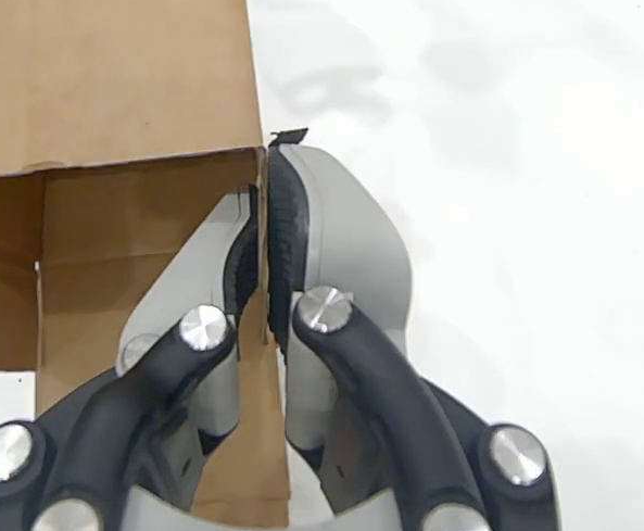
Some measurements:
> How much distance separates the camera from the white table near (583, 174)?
237 mm
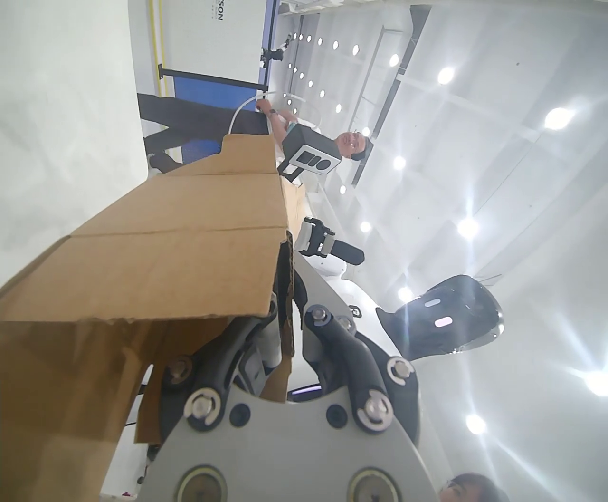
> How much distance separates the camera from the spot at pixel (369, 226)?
5055 mm
